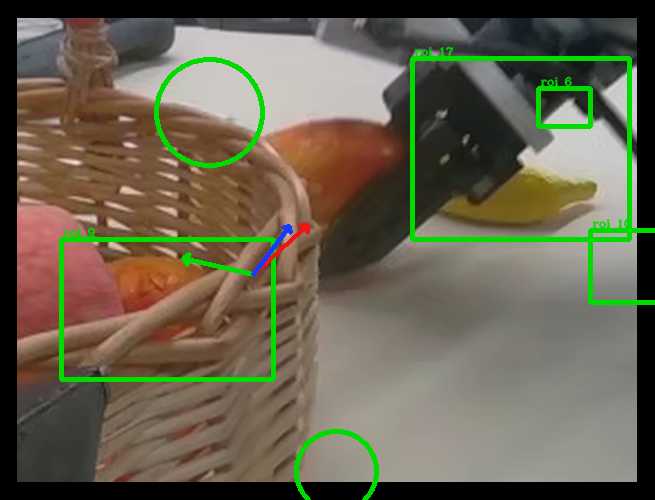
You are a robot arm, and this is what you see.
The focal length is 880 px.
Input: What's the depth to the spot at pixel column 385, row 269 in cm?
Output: 43.1 centimetres
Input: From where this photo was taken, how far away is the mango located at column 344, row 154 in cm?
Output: 38.6 centimetres
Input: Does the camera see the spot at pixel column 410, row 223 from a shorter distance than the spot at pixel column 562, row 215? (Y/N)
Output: Y
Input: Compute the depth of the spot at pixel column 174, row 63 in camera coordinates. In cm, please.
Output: 78.5 centimetres
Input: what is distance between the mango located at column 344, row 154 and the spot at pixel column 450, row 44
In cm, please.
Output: 6.5 centimetres
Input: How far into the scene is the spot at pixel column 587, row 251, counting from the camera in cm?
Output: 46.0 centimetres
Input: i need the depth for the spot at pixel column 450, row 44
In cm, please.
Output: 35.9 centimetres
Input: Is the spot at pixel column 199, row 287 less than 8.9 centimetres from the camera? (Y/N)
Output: N
